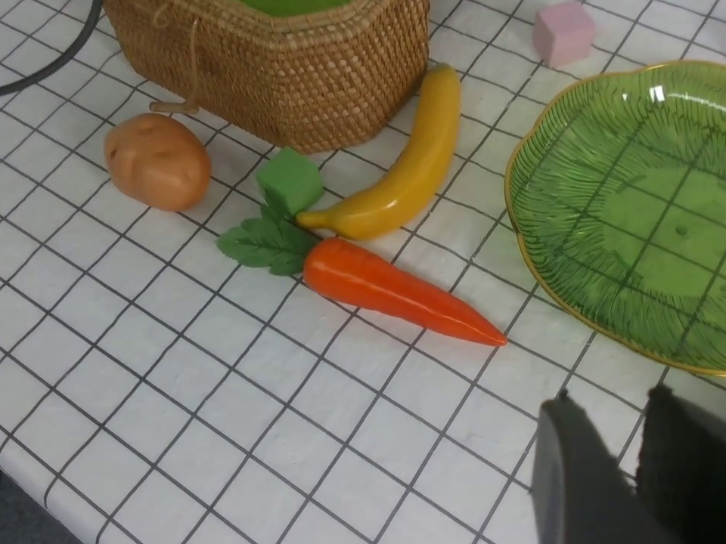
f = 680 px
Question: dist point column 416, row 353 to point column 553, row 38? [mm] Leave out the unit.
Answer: 283

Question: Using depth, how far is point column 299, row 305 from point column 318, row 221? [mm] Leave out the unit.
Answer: 65

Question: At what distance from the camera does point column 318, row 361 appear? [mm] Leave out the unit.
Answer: 465

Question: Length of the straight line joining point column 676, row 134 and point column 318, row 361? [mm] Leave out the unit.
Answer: 320

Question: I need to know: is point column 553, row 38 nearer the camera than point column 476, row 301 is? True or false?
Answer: False

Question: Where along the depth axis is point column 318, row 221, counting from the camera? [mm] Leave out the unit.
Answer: 505

